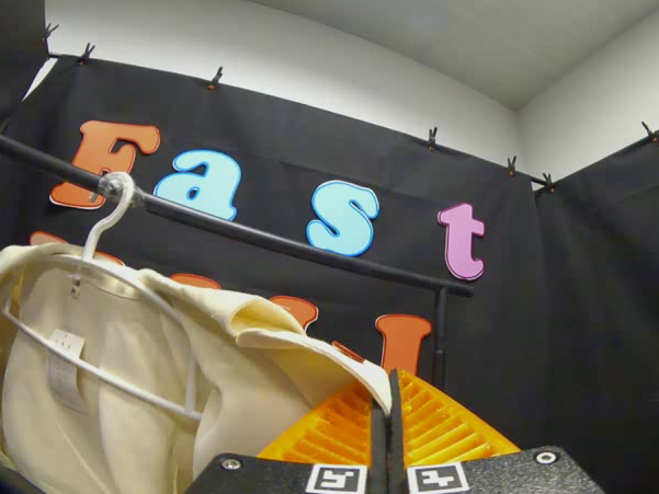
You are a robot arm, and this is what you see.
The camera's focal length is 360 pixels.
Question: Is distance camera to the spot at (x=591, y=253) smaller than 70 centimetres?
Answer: No.

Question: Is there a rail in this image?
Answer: Yes.

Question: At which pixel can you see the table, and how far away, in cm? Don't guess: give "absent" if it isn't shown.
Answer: absent

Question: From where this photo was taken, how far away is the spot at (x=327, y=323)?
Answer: Approximately 90.5 centimetres.

